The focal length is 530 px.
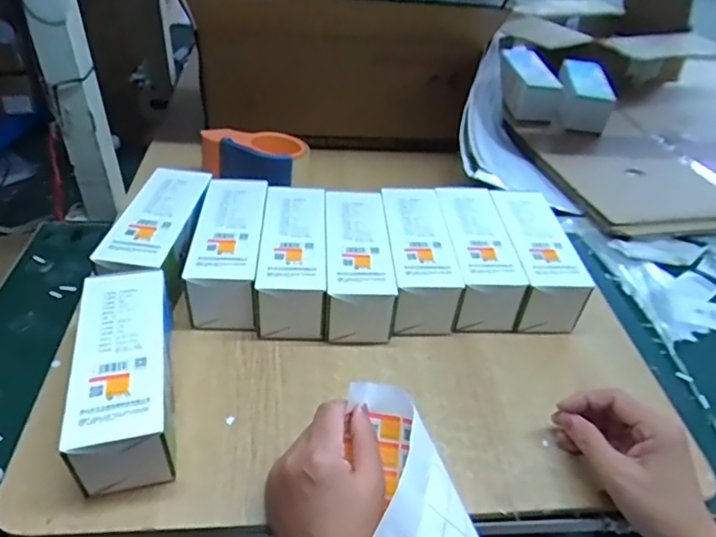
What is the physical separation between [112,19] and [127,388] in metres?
1.867

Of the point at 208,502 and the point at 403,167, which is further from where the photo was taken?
the point at 403,167

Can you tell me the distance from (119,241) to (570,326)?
1.595 feet

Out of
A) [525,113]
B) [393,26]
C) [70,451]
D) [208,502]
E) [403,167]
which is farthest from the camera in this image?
[525,113]

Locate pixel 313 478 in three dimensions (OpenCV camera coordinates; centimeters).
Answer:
(-3.1, 14.4, 36.2)

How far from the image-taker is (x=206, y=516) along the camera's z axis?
403 mm

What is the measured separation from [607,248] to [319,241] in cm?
43.1

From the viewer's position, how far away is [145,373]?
41.4 cm

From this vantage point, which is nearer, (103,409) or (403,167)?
(103,409)

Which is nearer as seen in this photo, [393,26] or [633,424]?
[633,424]

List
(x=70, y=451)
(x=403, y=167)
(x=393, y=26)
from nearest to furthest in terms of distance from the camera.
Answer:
(x=70, y=451) < (x=393, y=26) < (x=403, y=167)

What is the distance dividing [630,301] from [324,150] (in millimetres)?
505

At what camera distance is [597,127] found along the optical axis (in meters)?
1.090

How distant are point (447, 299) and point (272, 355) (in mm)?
186

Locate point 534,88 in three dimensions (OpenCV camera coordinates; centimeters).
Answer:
(34.8, -35.6, 104.0)

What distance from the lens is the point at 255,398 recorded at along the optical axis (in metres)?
0.490

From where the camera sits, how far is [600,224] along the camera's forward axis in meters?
0.765

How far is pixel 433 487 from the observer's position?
1.211 ft

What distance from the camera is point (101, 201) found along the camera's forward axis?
675mm

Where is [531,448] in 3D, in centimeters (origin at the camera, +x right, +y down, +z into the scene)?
(15.7, 16.2, 47.6)

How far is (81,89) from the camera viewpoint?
585 millimetres

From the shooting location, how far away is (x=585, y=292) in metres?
0.547

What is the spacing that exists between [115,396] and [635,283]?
0.626m
